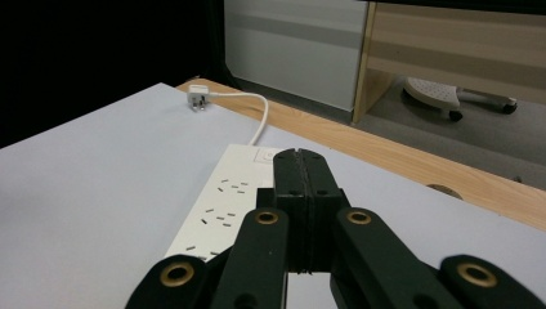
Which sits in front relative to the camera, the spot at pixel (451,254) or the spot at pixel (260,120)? spot at pixel (451,254)
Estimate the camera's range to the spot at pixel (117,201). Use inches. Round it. 13
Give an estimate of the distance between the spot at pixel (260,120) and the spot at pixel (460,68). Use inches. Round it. 43
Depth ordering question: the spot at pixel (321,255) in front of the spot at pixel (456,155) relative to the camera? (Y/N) Y
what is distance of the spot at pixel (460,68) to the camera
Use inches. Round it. 45
